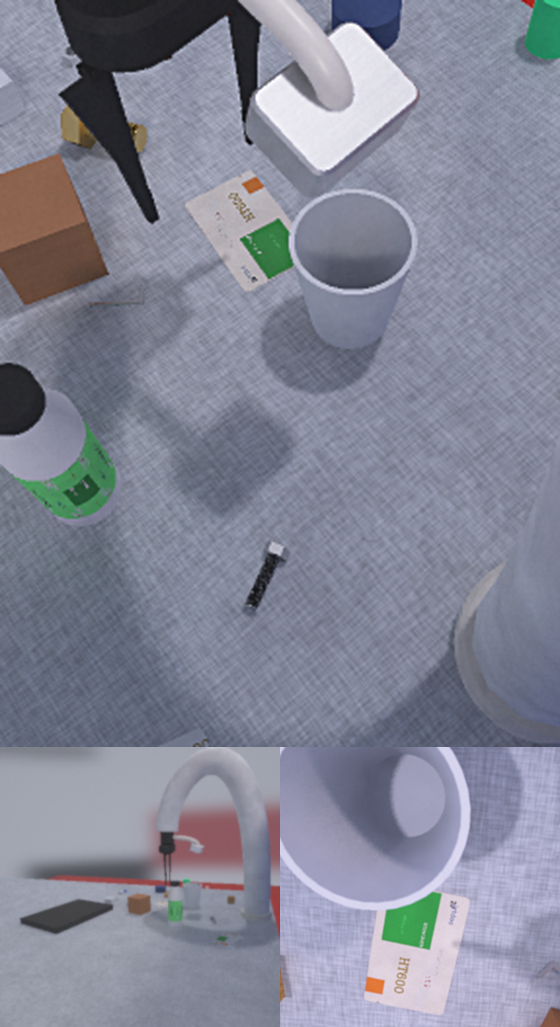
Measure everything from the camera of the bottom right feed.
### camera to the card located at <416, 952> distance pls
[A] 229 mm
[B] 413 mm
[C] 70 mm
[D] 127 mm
A

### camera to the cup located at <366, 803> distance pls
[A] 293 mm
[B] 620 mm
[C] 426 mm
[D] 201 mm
D

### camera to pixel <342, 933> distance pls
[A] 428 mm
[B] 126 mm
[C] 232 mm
C

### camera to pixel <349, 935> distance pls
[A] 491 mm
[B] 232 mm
B

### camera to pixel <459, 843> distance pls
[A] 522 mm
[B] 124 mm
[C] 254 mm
B

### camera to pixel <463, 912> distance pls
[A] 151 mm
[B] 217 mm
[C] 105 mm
B

